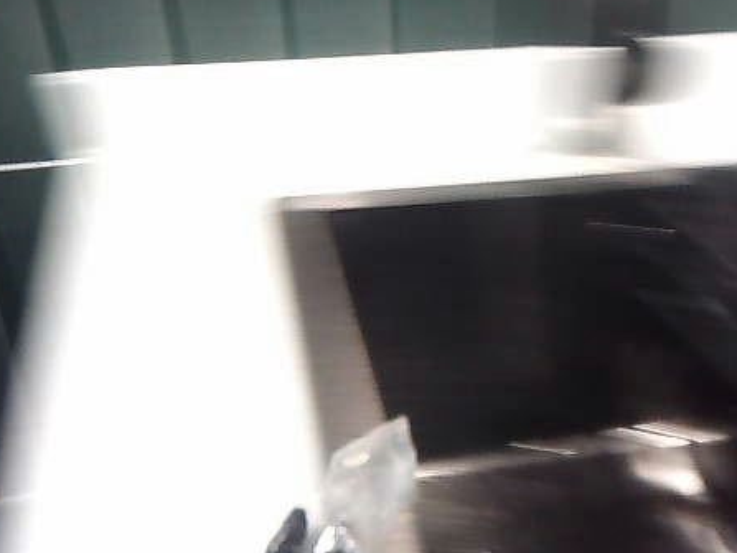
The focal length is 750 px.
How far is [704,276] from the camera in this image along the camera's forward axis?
1.433ft

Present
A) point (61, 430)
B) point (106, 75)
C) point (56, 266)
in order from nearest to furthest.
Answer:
point (61, 430) → point (106, 75) → point (56, 266)

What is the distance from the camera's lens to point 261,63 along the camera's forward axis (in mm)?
527

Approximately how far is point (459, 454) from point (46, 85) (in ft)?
1.25

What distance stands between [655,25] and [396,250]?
30.4 cm

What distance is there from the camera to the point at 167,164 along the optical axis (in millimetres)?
510

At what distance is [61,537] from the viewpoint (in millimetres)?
242

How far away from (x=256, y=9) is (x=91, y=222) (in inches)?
7.43

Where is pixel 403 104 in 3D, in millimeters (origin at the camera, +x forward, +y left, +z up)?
(551, -26, 128)

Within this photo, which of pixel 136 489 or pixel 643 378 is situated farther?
pixel 643 378

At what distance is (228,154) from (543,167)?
21.9 cm

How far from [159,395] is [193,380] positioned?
0.047 feet

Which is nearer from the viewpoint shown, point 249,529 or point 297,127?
point 249,529

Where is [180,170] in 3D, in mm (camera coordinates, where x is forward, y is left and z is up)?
(499, 125, 70)

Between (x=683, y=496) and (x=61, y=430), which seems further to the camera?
(x=683, y=496)

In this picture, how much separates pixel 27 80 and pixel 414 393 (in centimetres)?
33.3

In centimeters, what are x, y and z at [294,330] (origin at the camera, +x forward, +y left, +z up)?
(33.5, 3.3, -2.4)

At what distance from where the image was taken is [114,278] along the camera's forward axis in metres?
0.38

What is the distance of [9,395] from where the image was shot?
2.006 feet

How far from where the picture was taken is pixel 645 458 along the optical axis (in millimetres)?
525

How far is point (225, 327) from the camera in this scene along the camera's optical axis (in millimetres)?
340

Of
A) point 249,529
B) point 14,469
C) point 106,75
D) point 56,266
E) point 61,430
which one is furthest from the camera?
point 14,469

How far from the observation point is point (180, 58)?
0.52 m
